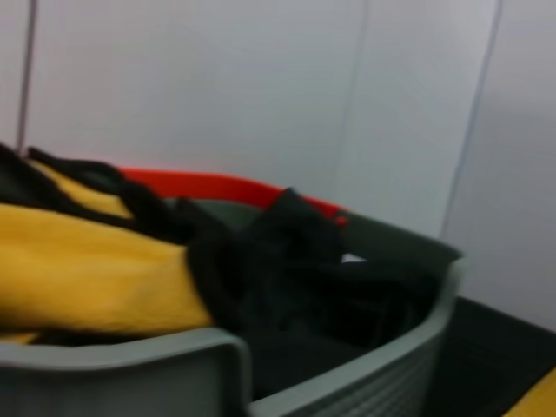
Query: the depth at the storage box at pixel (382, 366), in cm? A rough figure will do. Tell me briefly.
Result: Maybe 26 centimeters.
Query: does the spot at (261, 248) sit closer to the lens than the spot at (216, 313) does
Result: nope
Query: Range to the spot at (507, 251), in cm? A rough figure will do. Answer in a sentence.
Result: The spot at (507, 251) sits about 88 centimeters away.
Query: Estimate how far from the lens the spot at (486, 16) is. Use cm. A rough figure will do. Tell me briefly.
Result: Close to 82 centimeters.
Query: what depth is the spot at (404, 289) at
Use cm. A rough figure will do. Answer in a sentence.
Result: Its depth is about 35 centimeters.
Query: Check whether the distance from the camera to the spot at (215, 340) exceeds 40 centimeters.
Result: nope
